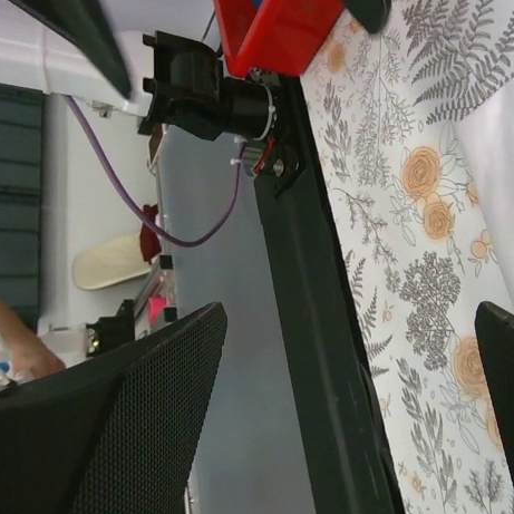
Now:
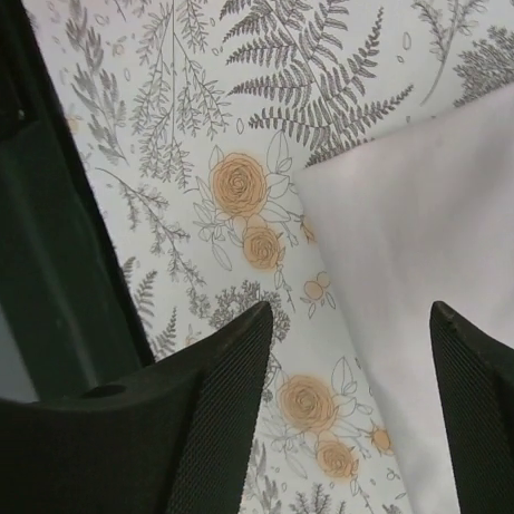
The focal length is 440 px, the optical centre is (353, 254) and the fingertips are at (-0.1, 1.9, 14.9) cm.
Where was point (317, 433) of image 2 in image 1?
[487, 400]
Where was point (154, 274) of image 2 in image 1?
[363, 261]
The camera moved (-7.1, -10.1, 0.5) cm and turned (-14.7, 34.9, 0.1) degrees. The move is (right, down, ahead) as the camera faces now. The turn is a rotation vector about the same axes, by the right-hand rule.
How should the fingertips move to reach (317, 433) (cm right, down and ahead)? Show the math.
In image 1: (487, 400)
Lens distortion: small
With the camera's turn undone = (487, 400) rotated by (14.7, -34.9, -0.1) degrees = (209, 279)
Disparity in y = 279 - 433 = -154 px
Pixels from centre = 279 - 254 = 25 px
Depth = (focal length · move down - pixels from centre · move ahead) / disparity = (440 · (-10.1) - 25 · 0.5) / (-154) = (-4444 - 12.5) / (-154) = -4456.5 / (-154) = 28.9 cm
Right of the camera = (x - centre x) · depth / focal length = (317 - 353) · 28.9 / 440 = -2.4 cm
Down from the camera = (y - centre y) · depth / focal length = (433 - 254) · 28.9 / 440 = 11.8 cm
From the fingertips = (right, down, depth) - fingertips = (-2.4, 11.8, 28.9) - (-0.1, 1.9, 14.9) = (-2.3, 9.9, 14.0) cm
Is that point where the fingertips would close? no
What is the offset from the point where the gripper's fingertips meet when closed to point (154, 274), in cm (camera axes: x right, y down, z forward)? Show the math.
In image 1: (363, 261)
Lens distortion: small
With the camera's turn undone = (363, 261) rotated by (14.7, -34.9, -0.1) degrees = (54, 132)
Disparity in y = 132 - 274 = -142 px
Pixels from centre = 132 - 254 = -122 px
Depth = (focal length · move down - pixels from centre · move ahead) / disparity = (440 · (-10.1) - (-122) · 0.5) / (-142) = (-4444 - (-61)) / (-142) = -4383 / (-142) = 30.9 cm
Right of the camera ≈ -14.1 cm
Down from the camera ≈ 1.4 cm
From the fingertips = (right, down, depth) - fingertips = (-14.1, 1.4, 30.9) - (-0.1, 1.9, 14.9) = (-14.0, -0.5, 16.0) cm
Is that point where the fingertips would close? no
